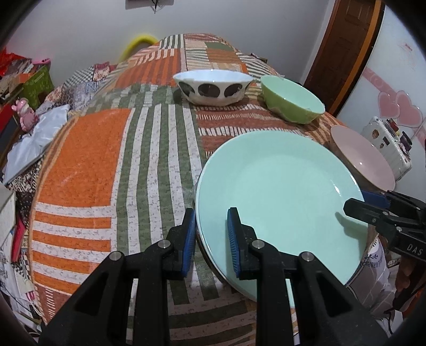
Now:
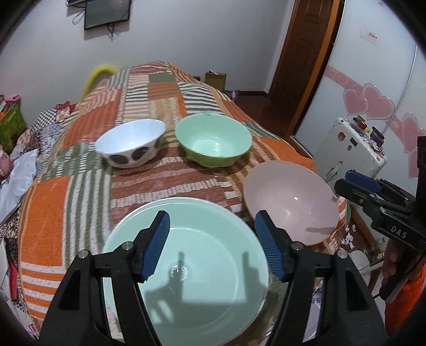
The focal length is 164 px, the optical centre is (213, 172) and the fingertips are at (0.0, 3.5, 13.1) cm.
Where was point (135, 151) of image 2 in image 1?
[230, 85]
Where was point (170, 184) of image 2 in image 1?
[261, 126]
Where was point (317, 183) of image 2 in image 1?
[375, 154]
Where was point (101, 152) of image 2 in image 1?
[190, 80]
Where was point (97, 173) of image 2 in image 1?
[169, 107]
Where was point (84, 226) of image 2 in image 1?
[157, 154]
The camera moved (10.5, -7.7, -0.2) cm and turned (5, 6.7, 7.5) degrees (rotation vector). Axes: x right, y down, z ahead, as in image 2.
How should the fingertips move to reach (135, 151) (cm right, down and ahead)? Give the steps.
Same point in image 1: (230, 85)
Lens distortion: too large to triangulate
Estimated depth: about 23.2 cm
Right of the camera: about -12.1 cm
Down from the camera: about -3.3 cm
Offset = (right, down, depth) - fingertips = (-12.1, -3.3, 23.2) - (0.0, 3.5, 13.1) = (-12.1, -6.8, 10.1) cm
Would closing now pinch that exact spot? no
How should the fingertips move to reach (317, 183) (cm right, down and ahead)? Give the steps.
Same point in image 1: (375, 154)
Lens distortion: too large to triangulate
Estimated depth: about 24.1 cm
Right of the camera: about 17.8 cm
Down from the camera: about 2.0 cm
Offset = (right, down, depth) - fingertips = (17.8, 2.0, 24.1) - (0.0, 3.5, 13.1) = (17.8, -1.5, 11.0) cm
Would closing now pinch that exact spot? no
